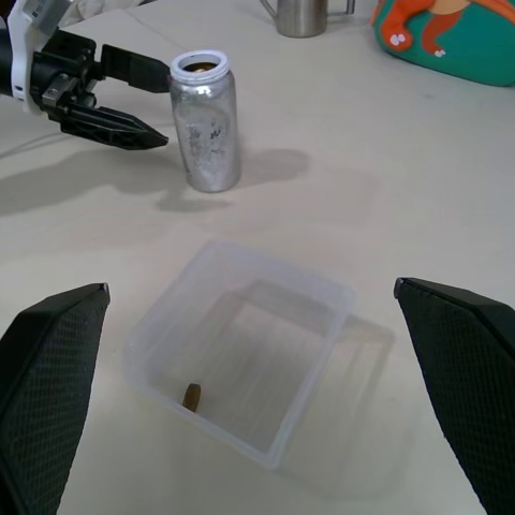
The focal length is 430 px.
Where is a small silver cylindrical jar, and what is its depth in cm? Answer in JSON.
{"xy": [203, 83], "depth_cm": 30.9}
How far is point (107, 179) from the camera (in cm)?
40.7
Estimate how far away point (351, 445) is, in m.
0.228
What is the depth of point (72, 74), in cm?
31.7
